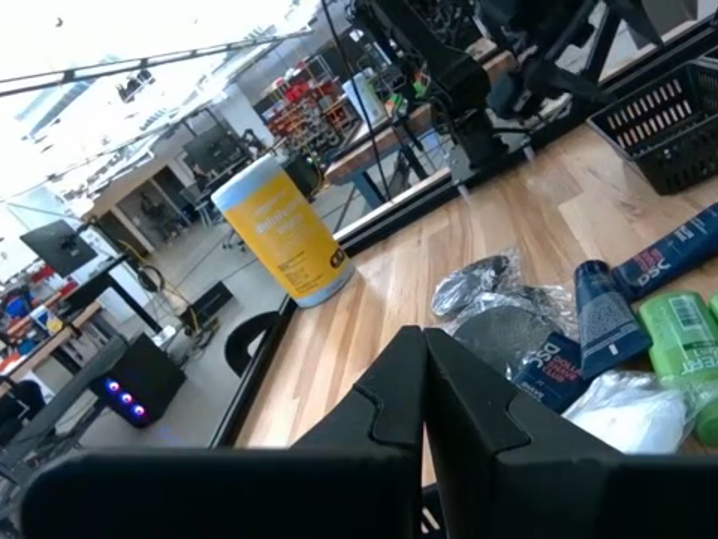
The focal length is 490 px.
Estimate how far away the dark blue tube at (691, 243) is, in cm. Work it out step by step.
Actual span ~ 2.8 cm
Endpoints: (681, 226), (702, 261)
Span in pixels = sqrt((702 - 681)**2 + (261 - 226)**2) = 41 px
Distance from the camera = focal length * actual span / span in pixels = 490 * 2.8 / 41 = 33.5 cm
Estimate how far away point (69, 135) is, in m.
4.775
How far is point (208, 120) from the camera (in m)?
5.282
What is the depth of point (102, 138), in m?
4.925
